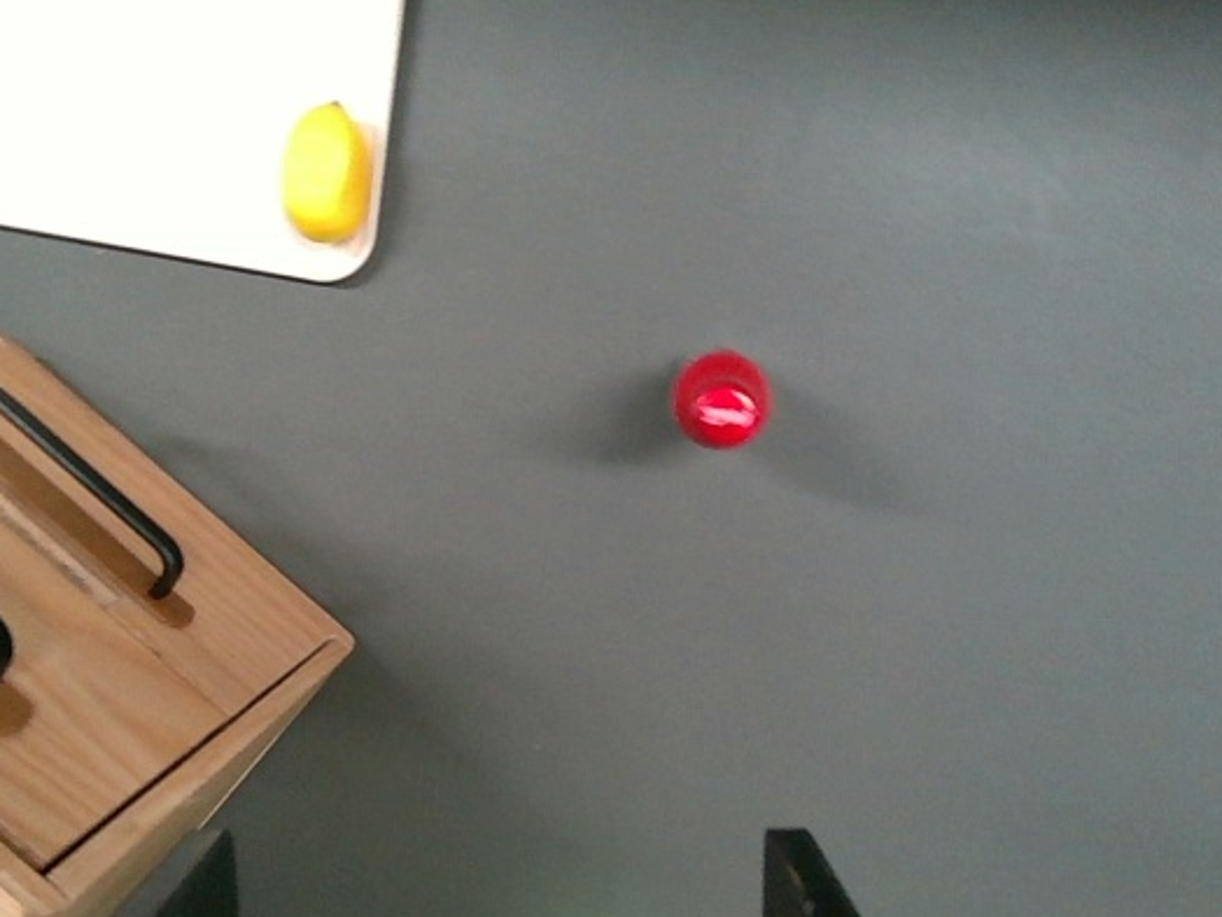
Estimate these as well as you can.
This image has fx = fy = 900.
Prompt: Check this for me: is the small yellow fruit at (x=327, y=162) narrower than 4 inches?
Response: yes

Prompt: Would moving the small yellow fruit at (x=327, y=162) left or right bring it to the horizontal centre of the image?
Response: right

